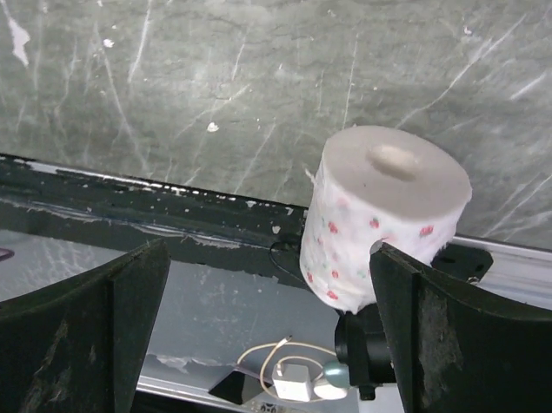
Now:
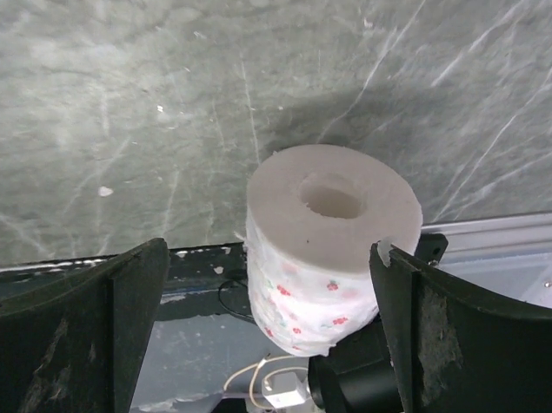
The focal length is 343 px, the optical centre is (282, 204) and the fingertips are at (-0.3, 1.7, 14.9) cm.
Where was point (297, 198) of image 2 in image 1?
[365, 156]
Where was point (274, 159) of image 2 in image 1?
[355, 129]
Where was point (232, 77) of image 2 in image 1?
[344, 53]
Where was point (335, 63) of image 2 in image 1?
[431, 59]
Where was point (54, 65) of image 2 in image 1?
[217, 14]
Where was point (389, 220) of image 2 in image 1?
[439, 191]
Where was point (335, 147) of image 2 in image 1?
[410, 135]
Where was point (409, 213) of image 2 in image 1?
[458, 191]
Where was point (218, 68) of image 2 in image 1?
[336, 43]
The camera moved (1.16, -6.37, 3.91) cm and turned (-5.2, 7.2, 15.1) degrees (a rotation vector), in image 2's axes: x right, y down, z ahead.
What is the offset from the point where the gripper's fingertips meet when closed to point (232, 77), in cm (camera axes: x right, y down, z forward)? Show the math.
Match in image 1: (344, 53)
Lens distortion: small
Without the rotation = (344, 53) rotated by (5.2, -7.2, -15.1) degrees = (256, 10)
Shift in y = 10 - 77 = -67 px
Pixels from centre = 10 - 204 = -194 px
Depth = (focal length * move down - pixels from centre * move ahead) / shift = (343 * (-6.37) - (-194) * 3.91) / (-67) = (-2184.91 - (-758.54)) / (-67) = -1426.37 / (-67) = 21.3 cm
Right of the camera = (x - centre x) * depth / focal length = (232 - 282) * 21.3 / 343 = -3.1 cm
Down from the camera = (y - centre y) * depth / focal length = (77 - 204) * 21.3 / 343 = -7.9 cm
From the fingertips = (right, down, depth) - fingertips = (-3.1, -7.9, 21.3) - (-0.3, 1.7, 14.9) = (-2.8, -9.6, 6.4) cm
Is that point where the fingertips would close? no
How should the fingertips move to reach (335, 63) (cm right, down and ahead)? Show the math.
Match in image 1: (431, 59)
Lens distortion: small
Without the rotation = (431, 59) rotated by (5.2, -7.2, -15.1) degrees = (342, -2)
Shift in y = -2 - 63 = -65 px
Pixels from centre = -2 - 204 = -206 px
Depth = (focal length * move down - pixels from centre * move ahead) / shift = (343 * (-6.37) - (-206) * 3.91) / (-65) = (-2184.91 - (-805.46)) / (-65) = -1379.45 / (-65) = 21.2 cm
Right of the camera ~ 3.4 cm
Down from the camera ~ -8.8 cm
From the fingertips = (right, down, depth) - fingertips = (3.4, -8.8, 21.2) - (-0.3, 1.7, 14.9) = (3.7, -10.5, 6.3) cm
Is that point where the fingertips would close? no
